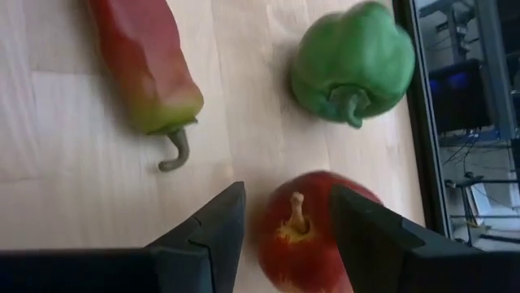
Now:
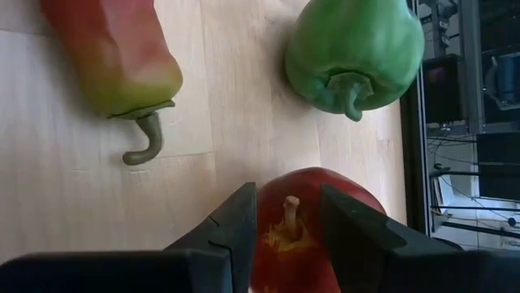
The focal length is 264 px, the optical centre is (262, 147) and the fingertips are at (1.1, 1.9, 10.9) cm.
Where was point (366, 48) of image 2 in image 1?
[358, 64]
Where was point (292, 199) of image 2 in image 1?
[297, 195]
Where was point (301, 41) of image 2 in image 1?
[302, 62]
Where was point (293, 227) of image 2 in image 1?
[301, 221]
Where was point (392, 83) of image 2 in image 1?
[386, 93]
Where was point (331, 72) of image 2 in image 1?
[330, 86]
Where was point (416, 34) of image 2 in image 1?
[405, 48]
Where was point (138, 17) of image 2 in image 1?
[169, 56]
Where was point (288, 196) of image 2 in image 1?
[293, 192]
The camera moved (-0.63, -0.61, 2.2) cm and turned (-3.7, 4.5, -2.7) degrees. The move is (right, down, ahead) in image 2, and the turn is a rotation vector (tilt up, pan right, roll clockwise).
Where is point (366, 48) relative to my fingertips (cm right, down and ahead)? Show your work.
Same point in image 1: (358, 64)
Lens distortion: small
With the camera's turn undone = (358, 64) rotated by (3.7, -4.5, 2.7) degrees = (341, 51)
Shift in x = 341 − 366 = -25 px
Pixels from centre = 341 − 262 = 79 px
Depth = (focal length × move right − pixels from centre × move ahead) ÷ shift = (264 × (-0.63) − 79 × 2.2) ÷ (-25) = (-166.32 − 173.8) ÷ (-25) = -340.12 ÷ (-25) = 13.6 cm
Right of the camera = (x − centre x) × depth ÷ focal length = (366 − 262) × 13.6 ÷ 264 = 5.4 cm
Down from the camera = (y − centre y) × depth ÷ focal length = (48 − 147) × 13.6 ÷ 264 = -5.1 cm
From the fingertips = (right, down, depth) − fingertips = (5.4, -5.1, 13.6) − (1.1, 1.9, 10.9) = (4.3, -7.0, 2.7) cm
Is that point where the fingertips would close? no
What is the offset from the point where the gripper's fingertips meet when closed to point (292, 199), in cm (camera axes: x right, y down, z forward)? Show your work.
Same point in image 1: (297, 195)
Lens distortion: small
With the camera's turn undone = (297, 195) rotated by (3.7, -4.5, 2.7) degrees = (274, 178)
Shift in y = 178 − 199 = -21 px
Pixels from centre = 178 − 147 = 31 px
Depth = (focal length × move down − pixels from centre × move ahead) ÷ shift = (264 × (-0.61) − 31 × 2.2) ÷ (-21) = (-161.04 − 68.2) ÷ (-21) = -229.24 ÷ (-21) = 10.9 cm
Right of the camera = (x − centre x) × depth ÷ focal length = (292 − 262) × 10.9 ÷ 264 = 1.2 cm
Down from the camera = (y − centre y) × depth ÷ focal length = (199 − 147) × 10.9 ÷ 264 = 2.1 cm
From the fingertips = (right, down, depth) − fingertips = (1.2, 2.1, 10.9) − (1.1, 1.9, 10.9) = (0.1, 0.2, 0.0) cm
Is that point where the fingertips would close? yes
